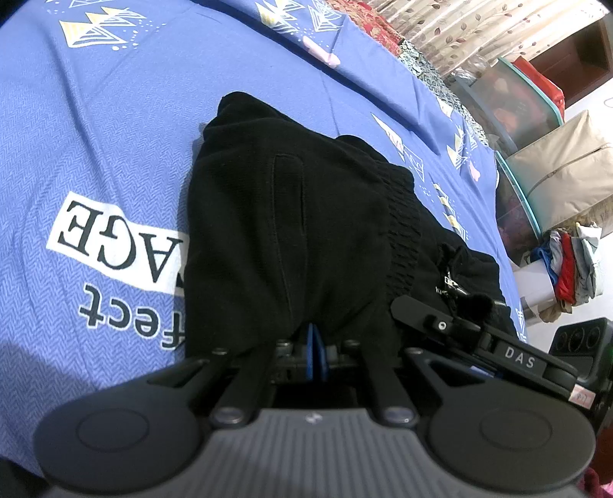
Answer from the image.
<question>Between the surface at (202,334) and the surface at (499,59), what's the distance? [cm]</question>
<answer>160.4 cm</answer>
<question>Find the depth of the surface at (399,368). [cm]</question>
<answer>8.5 cm</answer>
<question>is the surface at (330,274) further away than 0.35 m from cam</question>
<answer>No</answer>
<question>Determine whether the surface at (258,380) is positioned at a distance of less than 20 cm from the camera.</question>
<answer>Yes</answer>
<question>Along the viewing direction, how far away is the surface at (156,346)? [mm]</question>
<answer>114 mm</answer>
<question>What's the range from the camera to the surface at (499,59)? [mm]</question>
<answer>886 mm</answer>
